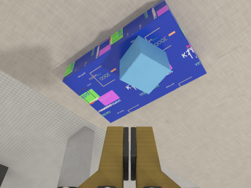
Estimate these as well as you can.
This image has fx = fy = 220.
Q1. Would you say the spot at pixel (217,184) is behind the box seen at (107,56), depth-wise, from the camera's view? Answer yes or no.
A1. yes

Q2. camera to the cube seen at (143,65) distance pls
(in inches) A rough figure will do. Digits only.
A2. 6

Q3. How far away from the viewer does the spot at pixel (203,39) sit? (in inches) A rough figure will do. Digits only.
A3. 8

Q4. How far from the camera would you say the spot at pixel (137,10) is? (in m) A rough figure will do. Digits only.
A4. 0.19

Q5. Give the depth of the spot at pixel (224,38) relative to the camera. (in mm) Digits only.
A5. 210

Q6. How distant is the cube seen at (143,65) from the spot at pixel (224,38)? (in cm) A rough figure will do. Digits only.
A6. 10

